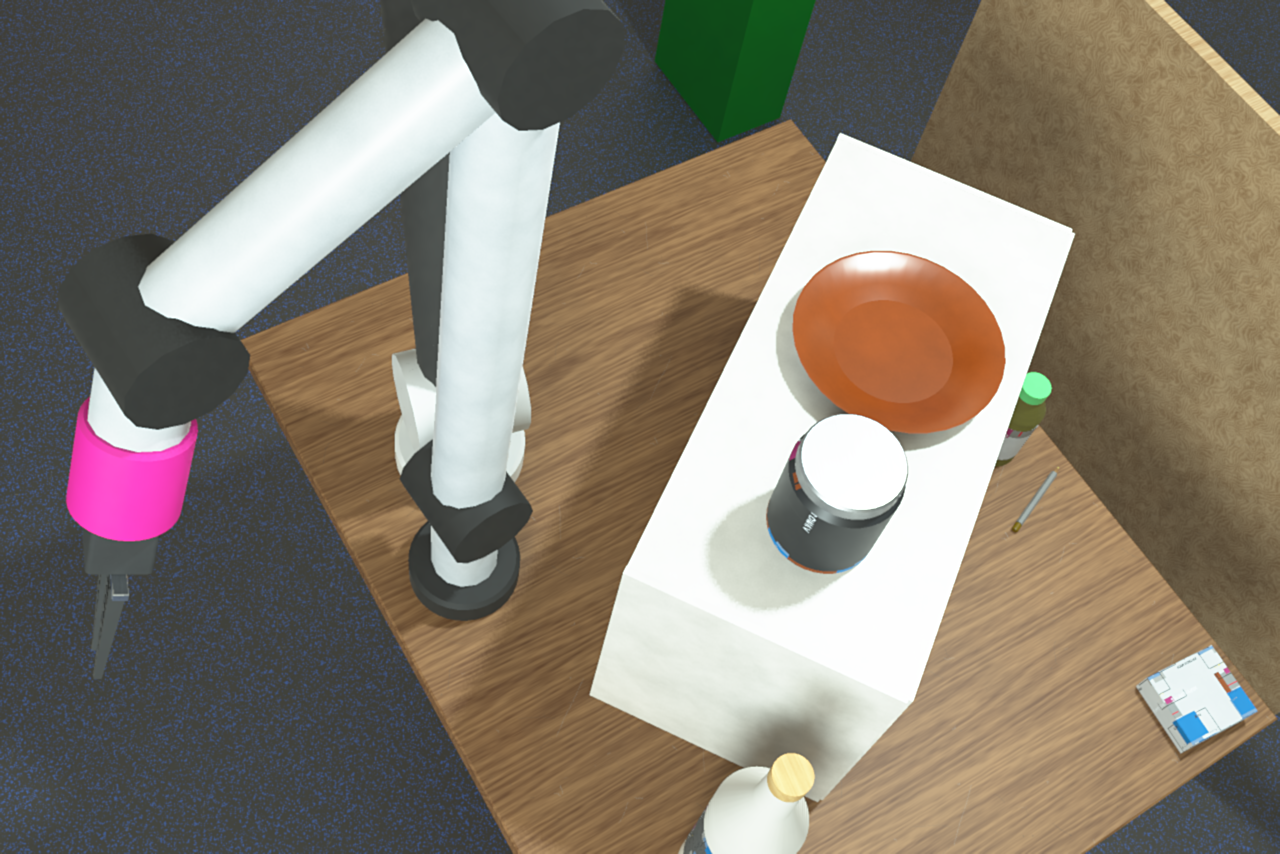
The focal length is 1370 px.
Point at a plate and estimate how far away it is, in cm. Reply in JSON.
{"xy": [899, 341], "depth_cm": 116.3}
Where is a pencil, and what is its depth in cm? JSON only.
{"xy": [1035, 500], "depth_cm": 142.8}
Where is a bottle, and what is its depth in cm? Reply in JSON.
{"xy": [756, 811], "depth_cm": 100.0}
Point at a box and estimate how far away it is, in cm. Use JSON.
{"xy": [1196, 698], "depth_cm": 131.7}
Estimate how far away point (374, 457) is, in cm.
136.8
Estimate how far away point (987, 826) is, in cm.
125.8
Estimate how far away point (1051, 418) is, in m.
1.927
